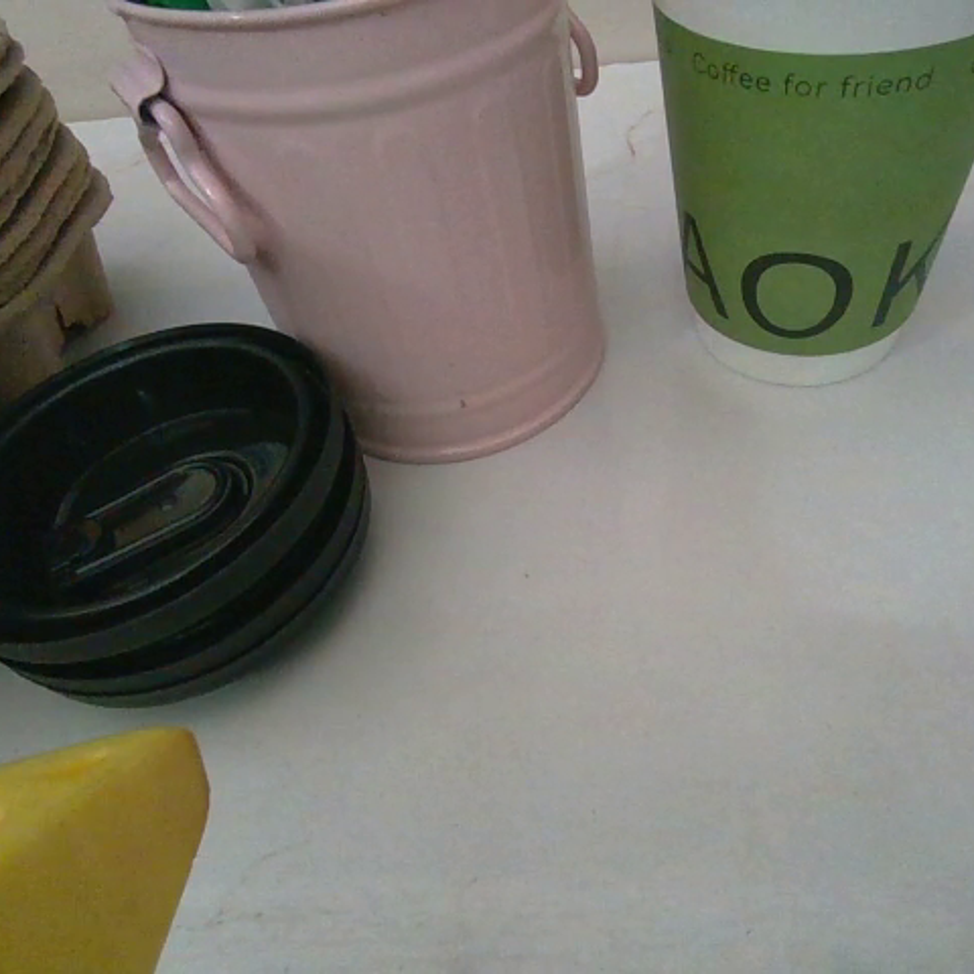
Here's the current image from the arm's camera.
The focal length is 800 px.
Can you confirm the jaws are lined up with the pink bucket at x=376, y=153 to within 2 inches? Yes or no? no
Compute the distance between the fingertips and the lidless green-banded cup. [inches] around 5.2 inches
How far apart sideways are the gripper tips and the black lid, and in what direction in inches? left 4.0 inches
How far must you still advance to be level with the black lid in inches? around 3.7 inches
